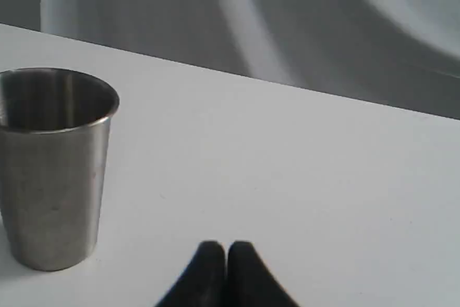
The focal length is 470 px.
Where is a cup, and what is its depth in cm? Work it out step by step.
Location: (41, 110)
Edge pixels: (30, 68), (90, 254)
Size in pixels = √((90 - 30)² + (254 - 68)²) = 195 px
Actual size ≈ 13.8 cm
Distance from the camera = focal length × actual size / size in pixels = 470 × 13.8 / 195 = 33.3 cm
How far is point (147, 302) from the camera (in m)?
0.325
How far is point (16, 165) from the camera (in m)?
0.272
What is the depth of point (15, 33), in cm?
69.3
